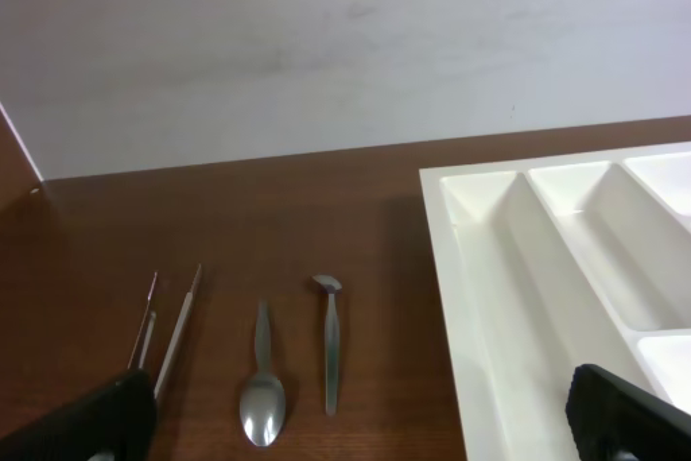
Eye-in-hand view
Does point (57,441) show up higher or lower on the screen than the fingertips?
Lower
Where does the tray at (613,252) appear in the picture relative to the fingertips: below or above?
Above
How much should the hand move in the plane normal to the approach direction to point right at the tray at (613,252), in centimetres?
Right: 20.9 cm, down: 10.2 cm
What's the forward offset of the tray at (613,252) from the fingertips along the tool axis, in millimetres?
254 mm
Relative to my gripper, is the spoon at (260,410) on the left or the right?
Left
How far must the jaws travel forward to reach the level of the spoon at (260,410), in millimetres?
116 mm
